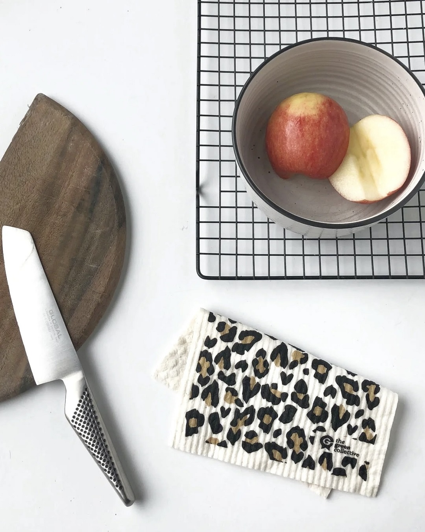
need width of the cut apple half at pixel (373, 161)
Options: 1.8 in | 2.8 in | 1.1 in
2.8 in
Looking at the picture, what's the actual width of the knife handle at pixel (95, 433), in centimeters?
2.2 cm
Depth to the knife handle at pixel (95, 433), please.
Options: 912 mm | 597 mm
597 mm
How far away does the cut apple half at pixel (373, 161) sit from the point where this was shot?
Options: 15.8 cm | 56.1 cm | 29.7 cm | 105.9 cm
56.1 cm
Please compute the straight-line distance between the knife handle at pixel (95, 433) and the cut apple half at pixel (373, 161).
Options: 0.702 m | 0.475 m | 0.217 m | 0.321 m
0.321 m
